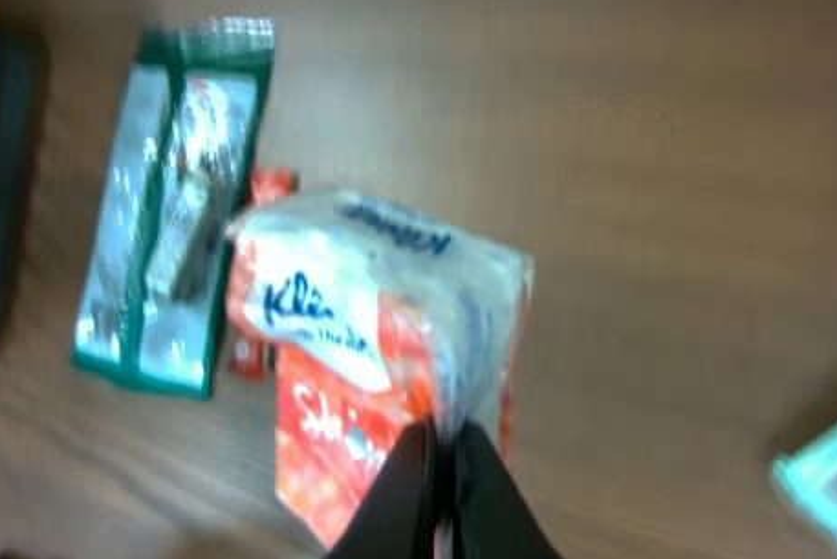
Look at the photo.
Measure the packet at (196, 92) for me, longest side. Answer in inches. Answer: 11.7 inches
